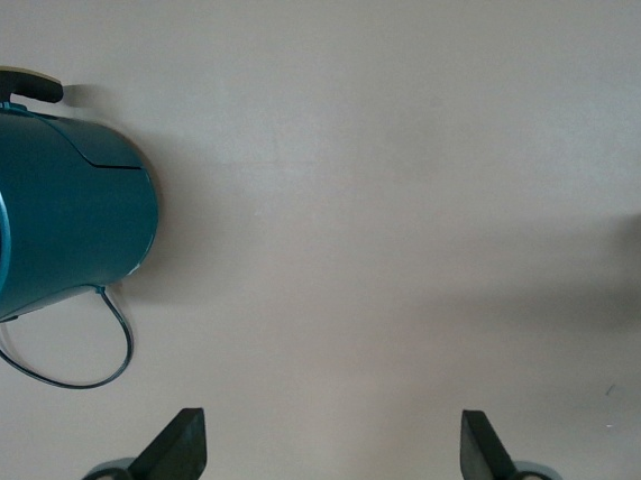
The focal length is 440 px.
Relative to the end effector, the big dark teal container at <76, 193> falls on the left.
In the gripper frame, the vertical correction needed to align with the big dark teal container at <76, 193> is 12.0 cm up.
